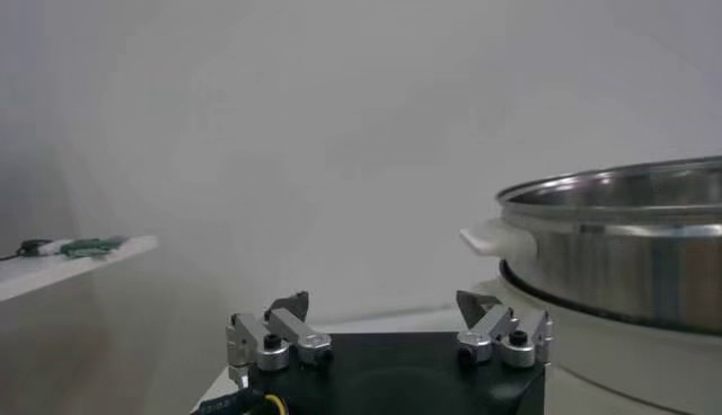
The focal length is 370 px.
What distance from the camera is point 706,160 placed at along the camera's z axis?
15.83 inches

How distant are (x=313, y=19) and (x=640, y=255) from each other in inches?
22.96

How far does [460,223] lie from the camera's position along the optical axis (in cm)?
64.4

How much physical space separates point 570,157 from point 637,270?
1.452 feet

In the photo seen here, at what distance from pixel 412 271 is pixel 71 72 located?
0.716m

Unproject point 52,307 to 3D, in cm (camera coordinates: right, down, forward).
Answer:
(-62.9, 19.0, 75.0)

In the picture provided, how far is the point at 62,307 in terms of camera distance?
0.748 m

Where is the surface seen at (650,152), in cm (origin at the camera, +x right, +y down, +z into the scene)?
(46.9, -9.8, 59.7)

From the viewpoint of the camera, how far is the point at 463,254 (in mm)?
652

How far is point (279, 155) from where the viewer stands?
0.657 m

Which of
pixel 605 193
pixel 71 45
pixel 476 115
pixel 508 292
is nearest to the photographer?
pixel 508 292

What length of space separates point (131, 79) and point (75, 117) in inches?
5.35

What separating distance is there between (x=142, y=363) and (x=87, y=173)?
0.392m

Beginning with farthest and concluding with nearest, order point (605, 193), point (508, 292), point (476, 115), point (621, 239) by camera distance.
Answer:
1. point (476, 115)
2. point (605, 193)
3. point (508, 292)
4. point (621, 239)

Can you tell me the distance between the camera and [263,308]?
0.704m

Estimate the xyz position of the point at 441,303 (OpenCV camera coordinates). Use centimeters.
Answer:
(14.5, 16.2, 66.8)

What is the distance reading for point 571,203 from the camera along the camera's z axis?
0.425 m

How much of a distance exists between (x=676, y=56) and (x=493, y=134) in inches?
11.65

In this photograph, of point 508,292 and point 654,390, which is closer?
point 654,390

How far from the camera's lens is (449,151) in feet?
2.058

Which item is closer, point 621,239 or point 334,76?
point 621,239

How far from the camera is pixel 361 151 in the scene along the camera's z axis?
25.27 inches

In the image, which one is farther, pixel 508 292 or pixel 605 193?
pixel 605 193
